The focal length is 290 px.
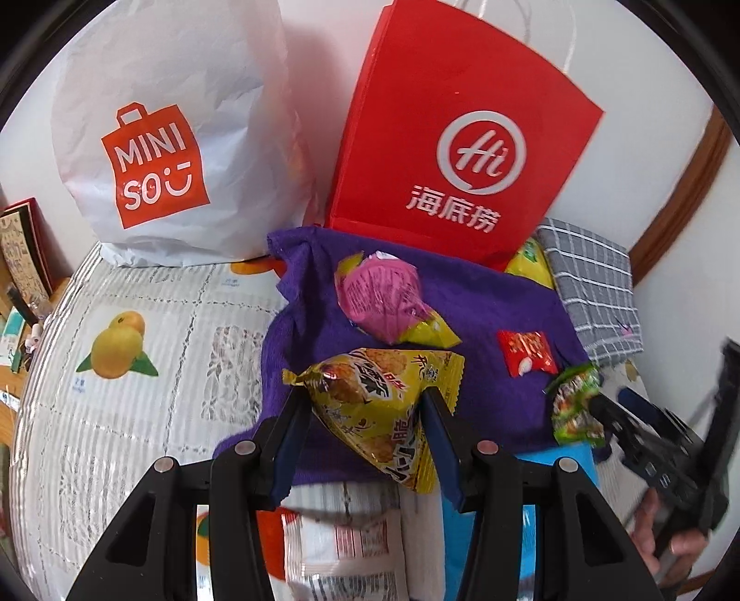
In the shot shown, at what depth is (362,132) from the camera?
18.6 cm

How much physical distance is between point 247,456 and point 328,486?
0.375 feet

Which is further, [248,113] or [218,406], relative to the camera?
[218,406]

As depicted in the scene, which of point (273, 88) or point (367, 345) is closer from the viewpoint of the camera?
point (273, 88)

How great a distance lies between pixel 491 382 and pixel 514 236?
0.161m

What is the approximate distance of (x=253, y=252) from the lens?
0.244m

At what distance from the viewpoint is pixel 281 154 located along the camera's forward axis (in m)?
0.186

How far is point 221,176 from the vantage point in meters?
0.163

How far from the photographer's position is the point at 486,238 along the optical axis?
10.80 inches

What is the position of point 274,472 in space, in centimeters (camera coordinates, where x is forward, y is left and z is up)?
(6.6, 2.4, -4.0)

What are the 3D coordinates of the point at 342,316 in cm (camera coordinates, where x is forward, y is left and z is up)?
(24.2, 1.9, 0.4)

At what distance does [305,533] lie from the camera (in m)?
0.129

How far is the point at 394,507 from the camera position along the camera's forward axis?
6.24 inches

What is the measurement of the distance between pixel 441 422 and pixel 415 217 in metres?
0.216

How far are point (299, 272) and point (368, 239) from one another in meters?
0.083

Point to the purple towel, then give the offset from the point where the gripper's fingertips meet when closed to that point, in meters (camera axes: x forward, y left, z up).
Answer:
(486, 315), offset (0.163, -0.134, 0.042)

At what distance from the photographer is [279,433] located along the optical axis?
80mm
